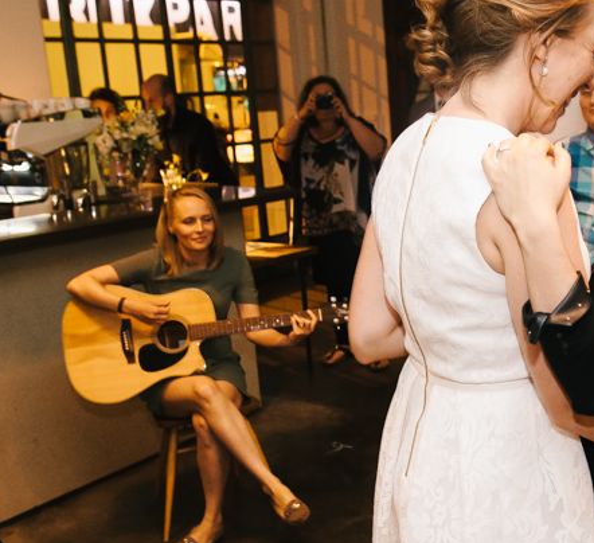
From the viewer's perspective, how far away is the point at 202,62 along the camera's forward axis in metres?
8.32

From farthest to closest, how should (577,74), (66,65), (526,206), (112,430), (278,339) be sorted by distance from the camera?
1. (66,65)
2. (112,430)
3. (278,339)
4. (577,74)
5. (526,206)

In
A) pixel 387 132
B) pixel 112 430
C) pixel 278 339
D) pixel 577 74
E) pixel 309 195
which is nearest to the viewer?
pixel 577 74

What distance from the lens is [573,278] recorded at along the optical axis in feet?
3.54

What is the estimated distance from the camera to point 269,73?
28.8 ft

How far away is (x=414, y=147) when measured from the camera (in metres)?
1.36

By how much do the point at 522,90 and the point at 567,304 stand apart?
0.37 meters

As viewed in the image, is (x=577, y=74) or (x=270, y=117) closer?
(x=577, y=74)

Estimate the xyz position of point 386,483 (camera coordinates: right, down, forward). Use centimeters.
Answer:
(15, 35, 150)

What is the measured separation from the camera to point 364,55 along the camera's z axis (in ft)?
28.5

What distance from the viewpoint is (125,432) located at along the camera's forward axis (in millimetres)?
4096

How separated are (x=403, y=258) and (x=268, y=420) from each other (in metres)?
3.34

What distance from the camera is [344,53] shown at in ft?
28.8

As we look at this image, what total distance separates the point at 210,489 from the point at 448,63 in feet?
7.80

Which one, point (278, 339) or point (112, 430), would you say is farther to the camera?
point (112, 430)

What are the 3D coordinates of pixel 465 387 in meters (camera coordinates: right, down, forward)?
(0.25, 0.17, 1.35)

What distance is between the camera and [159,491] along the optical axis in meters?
3.84

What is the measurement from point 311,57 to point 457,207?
7730 millimetres

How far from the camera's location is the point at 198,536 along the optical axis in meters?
3.30

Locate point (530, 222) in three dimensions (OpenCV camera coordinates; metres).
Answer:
(0.28, -0.06, 1.08)

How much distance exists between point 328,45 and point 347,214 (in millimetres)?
4038

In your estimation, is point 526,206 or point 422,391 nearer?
point 526,206

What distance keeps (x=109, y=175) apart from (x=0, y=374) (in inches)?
60.5
